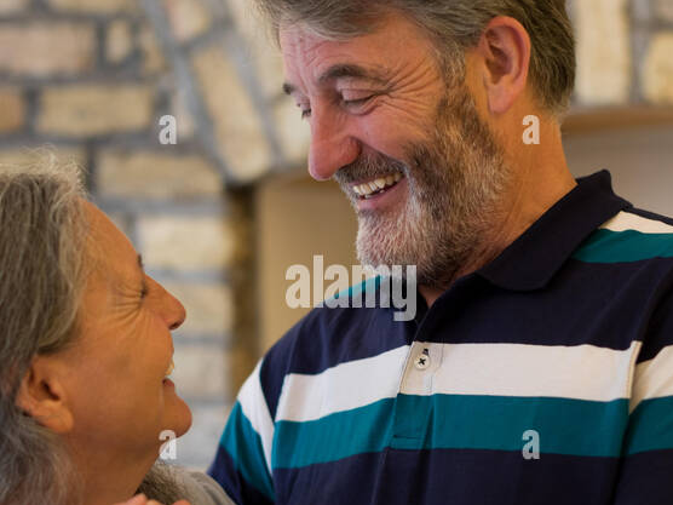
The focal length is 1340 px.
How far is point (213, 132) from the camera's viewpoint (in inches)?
106

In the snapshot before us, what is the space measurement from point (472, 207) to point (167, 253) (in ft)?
5.16

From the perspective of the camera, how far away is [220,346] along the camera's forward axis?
2678 millimetres

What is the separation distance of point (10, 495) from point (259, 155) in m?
1.63

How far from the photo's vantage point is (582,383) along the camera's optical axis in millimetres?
1097

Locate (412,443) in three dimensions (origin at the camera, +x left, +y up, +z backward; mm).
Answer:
(-67, -170, -1181)

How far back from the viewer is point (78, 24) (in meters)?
2.76

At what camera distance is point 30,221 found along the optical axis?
1.06m

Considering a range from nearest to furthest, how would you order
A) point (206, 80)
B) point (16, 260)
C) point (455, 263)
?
point (16, 260), point (455, 263), point (206, 80)

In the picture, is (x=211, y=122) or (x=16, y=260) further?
(x=211, y=122)

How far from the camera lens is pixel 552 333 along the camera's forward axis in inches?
44.9

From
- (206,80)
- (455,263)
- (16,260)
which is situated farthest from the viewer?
(206,80)

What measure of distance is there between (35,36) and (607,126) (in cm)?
120

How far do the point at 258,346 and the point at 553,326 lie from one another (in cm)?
169

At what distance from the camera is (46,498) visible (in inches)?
43.3

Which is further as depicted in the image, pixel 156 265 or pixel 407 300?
pixel 156 265

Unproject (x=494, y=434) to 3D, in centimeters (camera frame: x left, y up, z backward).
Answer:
(-13, -15, -113)

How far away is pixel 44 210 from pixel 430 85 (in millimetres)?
368

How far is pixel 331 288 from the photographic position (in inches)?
107

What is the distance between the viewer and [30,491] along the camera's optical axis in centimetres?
109

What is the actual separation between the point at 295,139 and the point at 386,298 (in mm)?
1355

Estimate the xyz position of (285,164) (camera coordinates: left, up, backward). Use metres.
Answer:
(0.10, 0.17, -2.66)
